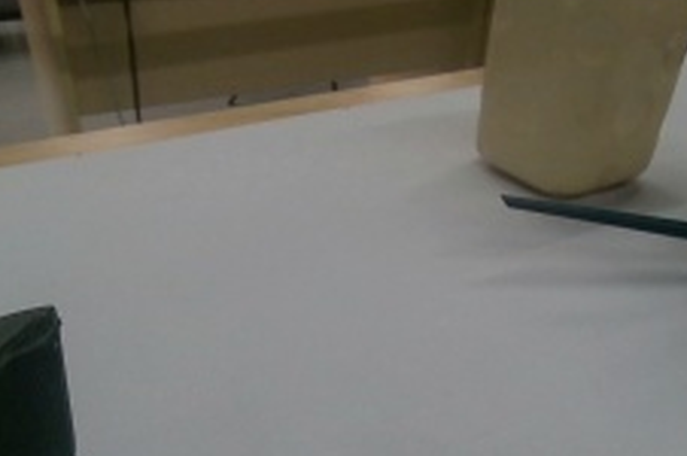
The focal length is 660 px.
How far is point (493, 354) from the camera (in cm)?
25.7
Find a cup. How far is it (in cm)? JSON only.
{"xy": [597, 13], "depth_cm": 30.8}
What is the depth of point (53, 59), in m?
1.49
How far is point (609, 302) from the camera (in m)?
0.29
